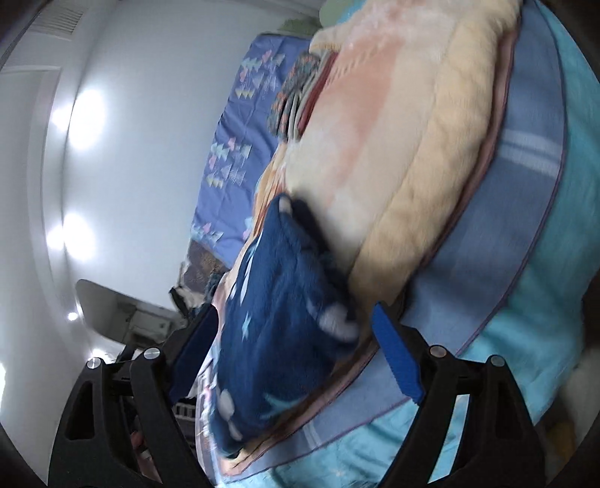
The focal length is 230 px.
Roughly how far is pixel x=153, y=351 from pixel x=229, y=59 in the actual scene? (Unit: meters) Around 1.677 metres, point to point.
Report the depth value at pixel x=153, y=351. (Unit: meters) Roughly 0.068 metres from the viewpoint.
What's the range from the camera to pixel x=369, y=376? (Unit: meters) 0.156 metres from the camera.
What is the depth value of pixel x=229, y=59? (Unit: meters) I'd say 1.112 metres.
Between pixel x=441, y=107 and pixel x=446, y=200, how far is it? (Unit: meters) It's about 0.070 metres.
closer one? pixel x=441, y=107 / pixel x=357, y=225 That's pixel x=441, y=107.
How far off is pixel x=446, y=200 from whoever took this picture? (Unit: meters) That's 0.116 metres.
